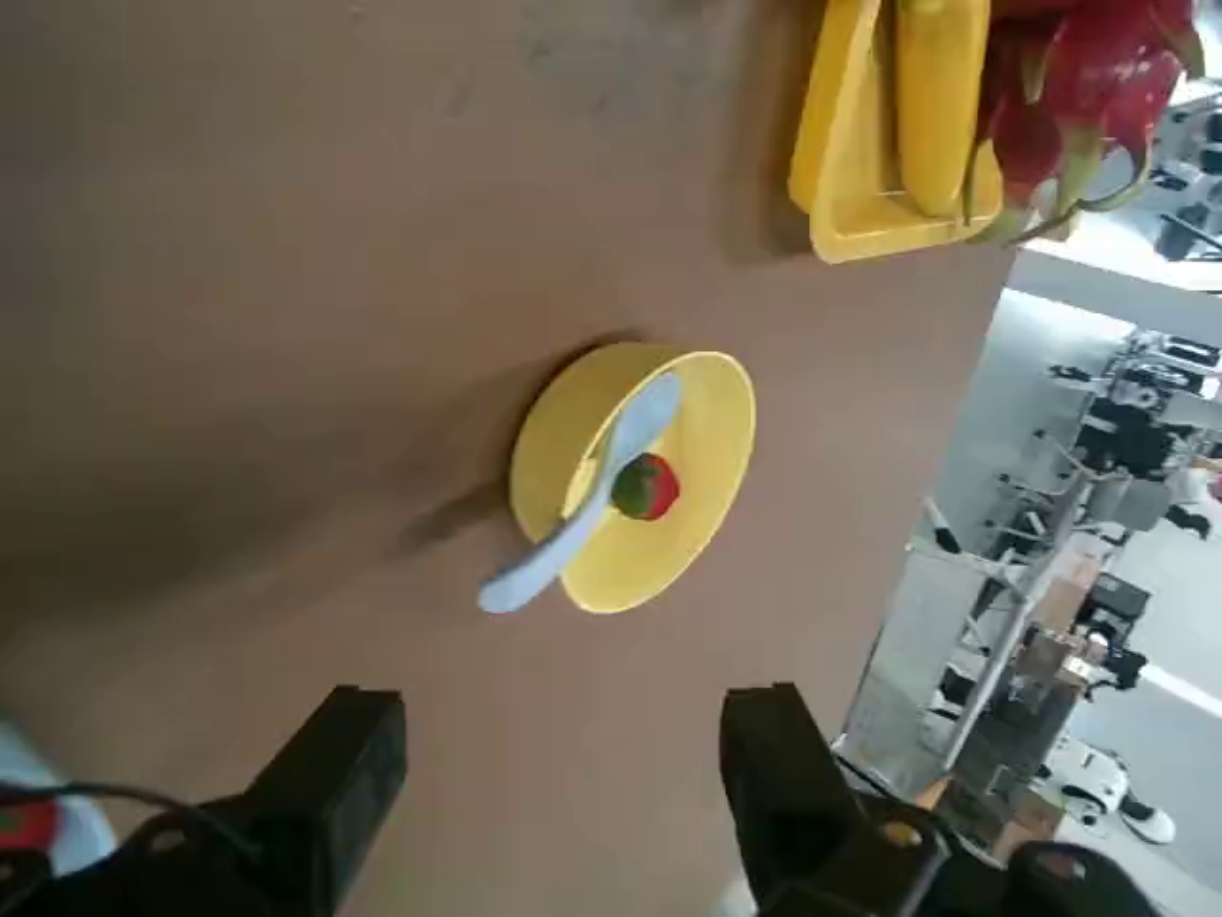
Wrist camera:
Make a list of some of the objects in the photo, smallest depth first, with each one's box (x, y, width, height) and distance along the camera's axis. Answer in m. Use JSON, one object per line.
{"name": "light blue spoon", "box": [477, 373, 203, 240], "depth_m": 0.326}
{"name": "red strawberry", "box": [611, 453, 69, 69], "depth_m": 0.332}
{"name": "yellow corn cob", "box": [895, 0, 94, 216], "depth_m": 0.335}
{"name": "yellow bowl", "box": [510, 342, 244, 271], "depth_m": 0.342}
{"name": "red dragon fruit", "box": [980, 0, 223, 243], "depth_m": 0.360}
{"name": "yellow tray", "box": [789, 0, 213, 264], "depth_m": 0.385}
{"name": "cardboard box", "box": [1033, 577, 61, 55], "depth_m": 2.387}
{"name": "cardboard box", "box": [989, 787, 75, 77], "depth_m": 2.760}

